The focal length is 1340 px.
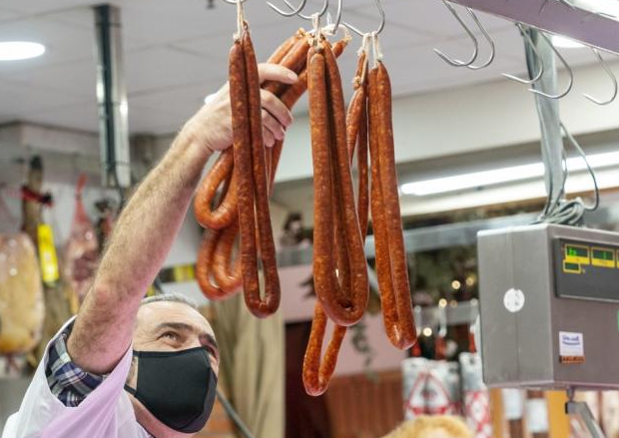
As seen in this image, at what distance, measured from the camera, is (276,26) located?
16.6 feet

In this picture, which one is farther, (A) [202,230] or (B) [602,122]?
(A) [202,230]

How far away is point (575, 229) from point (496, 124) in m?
2.98

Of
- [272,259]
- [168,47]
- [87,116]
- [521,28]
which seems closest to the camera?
[272,259]

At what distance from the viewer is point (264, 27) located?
16.6 ft

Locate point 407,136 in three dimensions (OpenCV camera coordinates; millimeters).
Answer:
(469, -396, 6402)

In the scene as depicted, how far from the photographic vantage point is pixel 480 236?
3319mm

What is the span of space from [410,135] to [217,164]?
4477 millimetres

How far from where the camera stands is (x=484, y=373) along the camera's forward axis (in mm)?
3288

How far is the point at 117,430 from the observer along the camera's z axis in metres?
2.31

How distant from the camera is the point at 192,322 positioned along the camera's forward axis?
2844 millimetres

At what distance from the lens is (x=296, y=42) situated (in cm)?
198

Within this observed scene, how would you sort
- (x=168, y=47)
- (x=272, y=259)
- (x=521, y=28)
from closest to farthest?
(x=272, y=259) < (x=521, y=28) < (x=168, y=47)

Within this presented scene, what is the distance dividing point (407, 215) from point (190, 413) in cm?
460

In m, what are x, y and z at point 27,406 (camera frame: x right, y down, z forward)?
(-0.47, 0.31, 2.23)

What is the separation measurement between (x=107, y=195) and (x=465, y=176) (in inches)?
80.3

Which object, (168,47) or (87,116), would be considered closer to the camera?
(168,47)

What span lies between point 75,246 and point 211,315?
1.51 meters

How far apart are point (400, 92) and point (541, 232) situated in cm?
314

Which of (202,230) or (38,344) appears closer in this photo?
(38,344)

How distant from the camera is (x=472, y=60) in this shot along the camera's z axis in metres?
2.20

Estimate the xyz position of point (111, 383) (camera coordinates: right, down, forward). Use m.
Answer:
(-0.32, 0.26, 2.14)

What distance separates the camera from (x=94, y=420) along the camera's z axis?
2.20 m
